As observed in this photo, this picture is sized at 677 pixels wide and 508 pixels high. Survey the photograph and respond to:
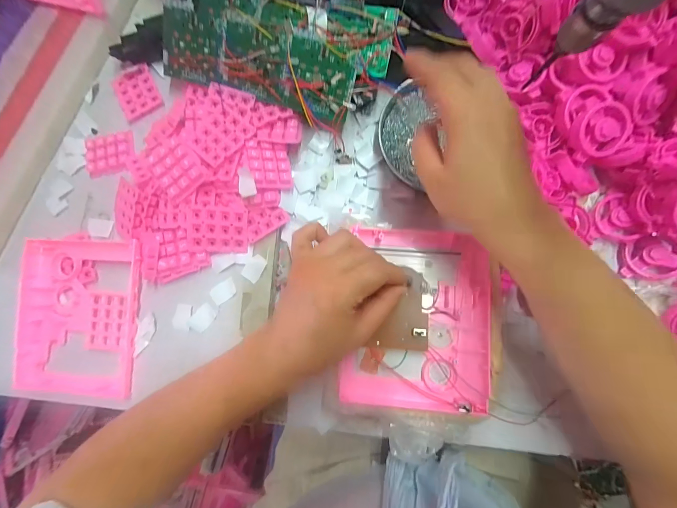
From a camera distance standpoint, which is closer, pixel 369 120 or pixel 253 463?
pixel 369 120

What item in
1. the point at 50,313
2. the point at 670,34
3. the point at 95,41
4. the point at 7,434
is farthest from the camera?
the point at 7,434

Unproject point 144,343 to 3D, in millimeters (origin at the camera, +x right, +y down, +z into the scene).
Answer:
(-212, 98, 340)

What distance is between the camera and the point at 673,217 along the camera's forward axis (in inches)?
10.62

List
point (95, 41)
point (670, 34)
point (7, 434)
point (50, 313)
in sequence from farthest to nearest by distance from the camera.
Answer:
point (7, 434)
point (95, 41)
point (50, 313)
point (670, 34)

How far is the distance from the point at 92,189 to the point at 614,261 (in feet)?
1.945

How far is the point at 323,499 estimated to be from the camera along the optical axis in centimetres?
26.9

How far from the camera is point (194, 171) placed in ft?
1.039

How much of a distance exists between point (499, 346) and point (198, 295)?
0.306 meters

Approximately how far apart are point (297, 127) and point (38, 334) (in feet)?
1.214

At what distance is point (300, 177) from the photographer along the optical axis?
1.145 ft

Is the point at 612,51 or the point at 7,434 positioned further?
the point at 7,434

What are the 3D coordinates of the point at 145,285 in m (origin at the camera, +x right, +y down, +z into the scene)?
(-0.218, 0.036, 0.350)

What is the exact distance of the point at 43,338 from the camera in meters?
0.348

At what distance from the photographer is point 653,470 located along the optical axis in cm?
21.9

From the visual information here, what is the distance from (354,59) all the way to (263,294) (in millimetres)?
258

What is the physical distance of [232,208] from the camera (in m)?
0.326

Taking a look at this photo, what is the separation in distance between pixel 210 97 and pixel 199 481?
0.766 m

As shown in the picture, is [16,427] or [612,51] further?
[16,427]

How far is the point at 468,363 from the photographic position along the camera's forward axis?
0.936 feet

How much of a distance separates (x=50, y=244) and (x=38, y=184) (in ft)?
0.291

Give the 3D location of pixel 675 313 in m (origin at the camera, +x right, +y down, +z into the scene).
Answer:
(0.312, 0.055, 0.286)

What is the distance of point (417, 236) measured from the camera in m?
0.305
